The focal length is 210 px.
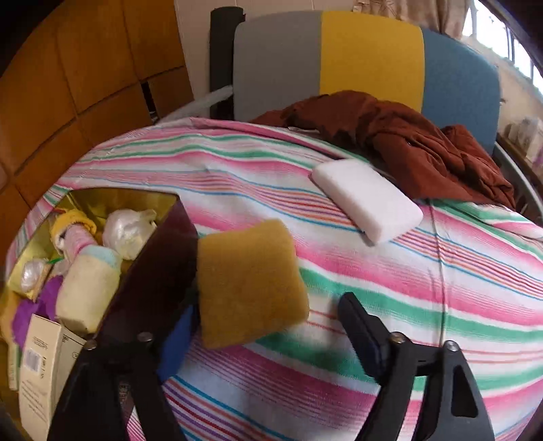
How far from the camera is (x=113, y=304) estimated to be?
3.01 inches

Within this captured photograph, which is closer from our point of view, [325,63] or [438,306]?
[438,306]

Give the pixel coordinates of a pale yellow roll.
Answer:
(88, 292)

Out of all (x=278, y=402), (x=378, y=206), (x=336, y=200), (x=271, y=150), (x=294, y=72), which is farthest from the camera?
(x=294, y=72)

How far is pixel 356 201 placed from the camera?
0.506ft

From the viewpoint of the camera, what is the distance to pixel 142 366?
0.164 ft

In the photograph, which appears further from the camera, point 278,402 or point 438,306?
point 438,306

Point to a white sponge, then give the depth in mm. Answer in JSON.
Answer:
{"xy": [367, 200], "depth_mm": 154}

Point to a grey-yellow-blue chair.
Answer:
(367, 58)

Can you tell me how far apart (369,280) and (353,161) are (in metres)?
0.13

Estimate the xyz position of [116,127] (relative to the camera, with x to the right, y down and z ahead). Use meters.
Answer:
(-0.740, -0.532, 0.697)

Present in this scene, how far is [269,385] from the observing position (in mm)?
94

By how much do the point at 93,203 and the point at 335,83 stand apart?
2.552ft

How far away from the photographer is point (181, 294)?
0.431 ft

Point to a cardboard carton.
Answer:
(41, 366)

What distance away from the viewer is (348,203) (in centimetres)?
15.8

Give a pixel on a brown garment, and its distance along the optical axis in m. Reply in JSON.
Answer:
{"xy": [407, 142], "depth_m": 0.168}

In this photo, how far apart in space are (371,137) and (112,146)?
2.094 ft

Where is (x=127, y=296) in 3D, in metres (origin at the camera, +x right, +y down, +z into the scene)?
(-0.073, 0.031, 0.085)

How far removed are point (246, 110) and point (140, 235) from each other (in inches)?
33.10

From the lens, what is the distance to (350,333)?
9.1 cm

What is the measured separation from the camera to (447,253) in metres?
0.14

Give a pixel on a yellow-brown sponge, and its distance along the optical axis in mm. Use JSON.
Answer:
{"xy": [249, 282], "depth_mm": 100}
